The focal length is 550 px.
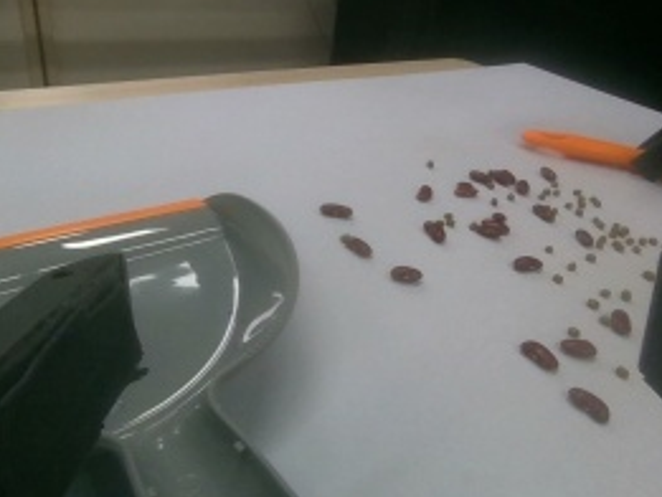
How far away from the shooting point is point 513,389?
0.213 metres

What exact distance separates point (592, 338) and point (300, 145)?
0.741 feet

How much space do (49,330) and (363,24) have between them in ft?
5.343

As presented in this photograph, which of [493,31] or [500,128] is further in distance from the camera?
[493,31]

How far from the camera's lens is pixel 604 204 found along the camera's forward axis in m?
0.370

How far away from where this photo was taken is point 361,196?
331 millimetres

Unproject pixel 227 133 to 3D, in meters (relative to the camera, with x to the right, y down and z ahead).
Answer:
(-0.073, -0.081, 0.385)

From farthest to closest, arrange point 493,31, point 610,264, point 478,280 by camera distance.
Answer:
point 493,31 → point 610,264 → point 478,280

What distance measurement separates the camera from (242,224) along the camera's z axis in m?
0.267

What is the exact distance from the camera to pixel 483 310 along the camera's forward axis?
252 millimetres

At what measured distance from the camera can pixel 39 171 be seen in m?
0.306

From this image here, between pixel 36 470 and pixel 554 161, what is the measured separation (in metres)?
0.425

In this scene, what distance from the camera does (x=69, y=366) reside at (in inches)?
2.83

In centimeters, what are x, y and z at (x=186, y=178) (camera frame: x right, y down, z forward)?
(-8.5, -4.1, 32.2)

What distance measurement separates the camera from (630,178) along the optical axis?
0.415 m

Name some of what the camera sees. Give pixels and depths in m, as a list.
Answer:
- dustpan (176,303): 0.228 m

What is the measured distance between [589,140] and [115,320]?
0.426 metres

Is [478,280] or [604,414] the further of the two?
[478,280]
